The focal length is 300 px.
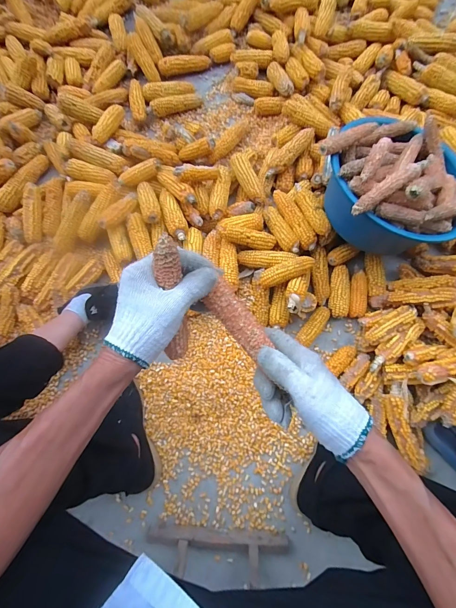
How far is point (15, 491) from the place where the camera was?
0.828 ft

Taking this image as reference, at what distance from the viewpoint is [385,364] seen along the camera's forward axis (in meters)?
0.706

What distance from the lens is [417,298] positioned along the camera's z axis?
71.7 cm

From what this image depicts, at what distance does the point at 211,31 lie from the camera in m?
1.017

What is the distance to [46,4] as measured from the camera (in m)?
1.076

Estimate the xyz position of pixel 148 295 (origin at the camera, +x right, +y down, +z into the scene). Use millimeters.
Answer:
(-79, -8, 301)

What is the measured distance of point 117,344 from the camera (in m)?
0.298

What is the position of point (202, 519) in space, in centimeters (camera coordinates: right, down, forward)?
(-5.9, 49.0, 68.7)

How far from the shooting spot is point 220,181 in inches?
31.55

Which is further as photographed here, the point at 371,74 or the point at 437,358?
the point at 371,74

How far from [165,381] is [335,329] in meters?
0.454

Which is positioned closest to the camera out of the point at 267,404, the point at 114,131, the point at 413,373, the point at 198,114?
the point at 267,404

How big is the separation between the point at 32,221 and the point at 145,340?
724mm

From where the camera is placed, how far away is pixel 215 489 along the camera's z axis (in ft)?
2.309

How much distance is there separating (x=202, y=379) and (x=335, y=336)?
0.358 m

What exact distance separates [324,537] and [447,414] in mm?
387

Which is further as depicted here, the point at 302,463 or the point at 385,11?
the point at 385,11

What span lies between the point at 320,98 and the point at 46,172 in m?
0.859

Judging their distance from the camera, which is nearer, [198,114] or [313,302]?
[313,302]

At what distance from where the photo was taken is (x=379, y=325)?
71.7cm

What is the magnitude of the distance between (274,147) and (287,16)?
52.1 cm

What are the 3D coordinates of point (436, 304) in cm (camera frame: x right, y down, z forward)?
(49.9, 0.2, 72.3)

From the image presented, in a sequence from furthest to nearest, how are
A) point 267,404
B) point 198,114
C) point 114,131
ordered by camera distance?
point 198,114 > point 114,131 > point 267,404
